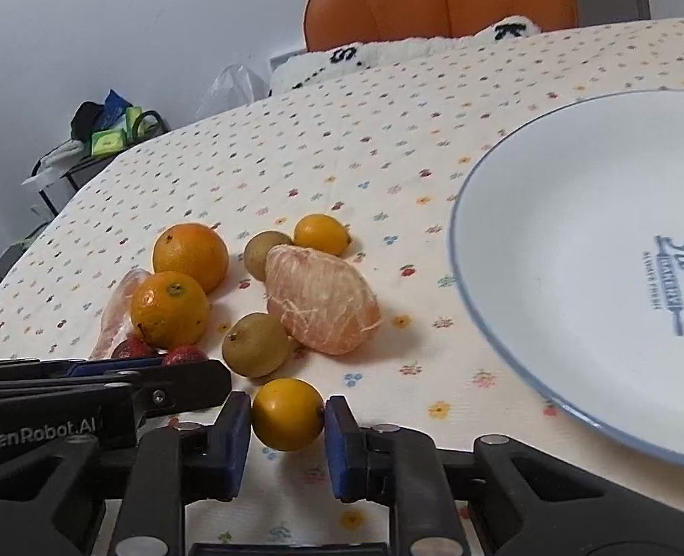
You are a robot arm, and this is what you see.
I'd like the distance from the camera to the spot at column 184, row 322. A rough figure will do. Answer: around 22 cm
I'd like the distance from the camera to the spot at column 410, row 77. A rough figure will do. Answer: around 44 cm
I'd like the distance from the camera to the spot at column 440, row 545. A rough figure will do. Answer: around 6 cm
I'd like the distance from the camera to the spot at column 599, row 498. A rough figure will do. Answer: around 6 cm
I'd like the distance from the camera to the spot at column 511, row 431. A rough figure will do. Answer: around 15 cm
